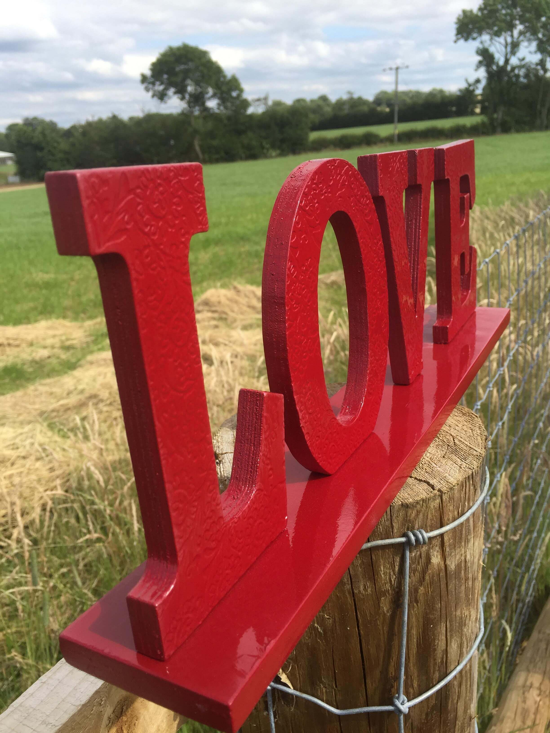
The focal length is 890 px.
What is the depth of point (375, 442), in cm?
36.2
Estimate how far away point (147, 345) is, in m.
0.348
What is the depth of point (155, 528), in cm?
35.0
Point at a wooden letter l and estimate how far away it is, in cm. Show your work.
Pixel: (171, 394)
Edges: (123, 171), (215, 603)
Apparent span = √((215 - 123)² + (603 - 171)²) = 442 px
Physical span ≈ 17.4 cm
Depth = focal length · physical span / apparent span = 890 · 17.4 / 442 = 35.0 cm
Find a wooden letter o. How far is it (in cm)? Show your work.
Pixel: (301, 310)
Edges: (321, 160), (325, 473)
Apparent span = √((325 - 321)² + (473 - 160)²) = 313 px
Physical span ≈ 12.5 cm
Depth = focal length · physical span / apparent span = 890 · 12.5 / 313 = 35.5 cm
